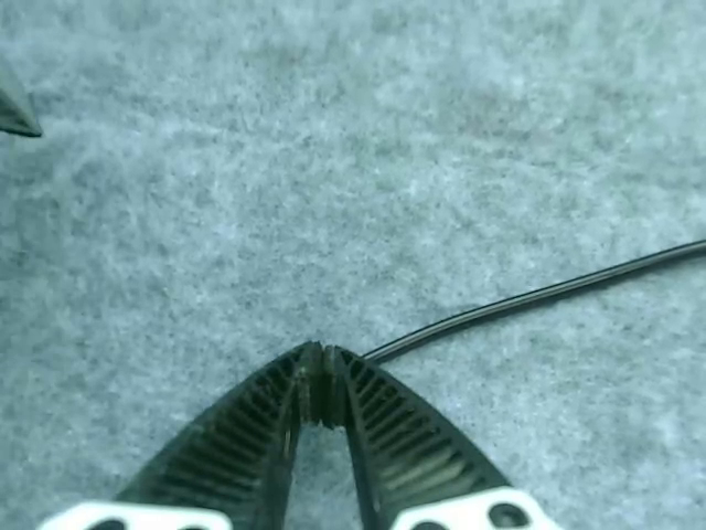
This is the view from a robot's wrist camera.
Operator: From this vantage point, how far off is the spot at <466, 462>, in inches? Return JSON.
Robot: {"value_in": 3.4}
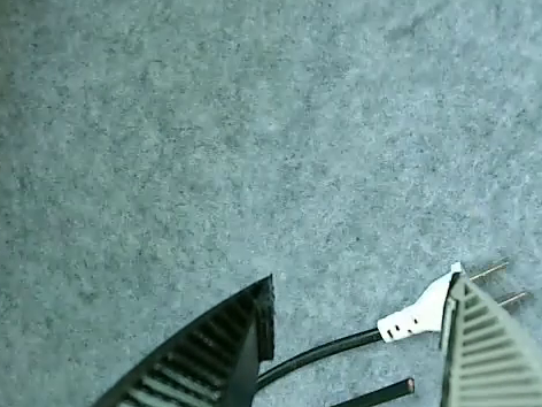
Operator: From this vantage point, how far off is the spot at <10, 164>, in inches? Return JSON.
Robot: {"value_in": 9.7}
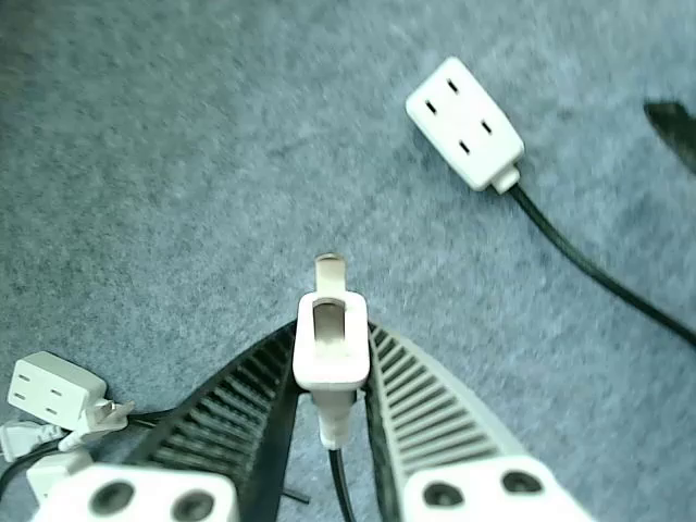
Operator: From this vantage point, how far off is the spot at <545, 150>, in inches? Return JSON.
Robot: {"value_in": 8.7}
